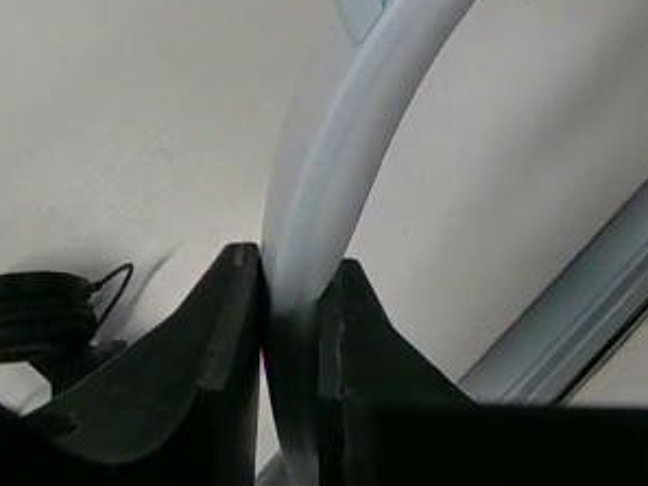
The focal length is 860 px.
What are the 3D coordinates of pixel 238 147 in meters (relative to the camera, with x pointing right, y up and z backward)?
(-0.043, 0.049, -0.435)

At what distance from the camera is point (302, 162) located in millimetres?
122

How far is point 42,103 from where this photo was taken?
0.443 meters

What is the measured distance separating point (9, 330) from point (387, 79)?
0.308 meters

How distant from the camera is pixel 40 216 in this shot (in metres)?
0.441

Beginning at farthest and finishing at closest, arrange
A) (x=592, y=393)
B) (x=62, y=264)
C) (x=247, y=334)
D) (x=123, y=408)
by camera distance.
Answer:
(x=62, y=264), (x=592, y=393), (x=247, y=334), (x=123, y=408)

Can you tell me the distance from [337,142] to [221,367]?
0.121 feet

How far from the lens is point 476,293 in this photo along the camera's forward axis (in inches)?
16.70

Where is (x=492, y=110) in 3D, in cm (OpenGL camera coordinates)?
(8.4, 6.7, -42.5)

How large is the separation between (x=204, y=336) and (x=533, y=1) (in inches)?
14.47

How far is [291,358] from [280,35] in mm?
331

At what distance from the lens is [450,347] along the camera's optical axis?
424 millimetres

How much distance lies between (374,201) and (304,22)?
0.099 m

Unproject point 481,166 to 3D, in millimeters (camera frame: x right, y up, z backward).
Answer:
(78, 38, -425)

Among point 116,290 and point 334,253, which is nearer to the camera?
point 334,253

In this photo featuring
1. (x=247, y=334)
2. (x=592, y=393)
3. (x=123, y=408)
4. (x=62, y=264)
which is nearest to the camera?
(x=123, y=408)

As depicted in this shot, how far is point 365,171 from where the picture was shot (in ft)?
0.395

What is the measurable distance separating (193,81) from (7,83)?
99 mm

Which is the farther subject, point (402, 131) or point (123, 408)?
point (402, 131)

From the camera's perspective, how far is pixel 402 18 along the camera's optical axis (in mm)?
104

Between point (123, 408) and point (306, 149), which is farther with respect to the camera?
point (306, 149)

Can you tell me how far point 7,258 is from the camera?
1.450 feet

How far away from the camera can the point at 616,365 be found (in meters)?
0.410
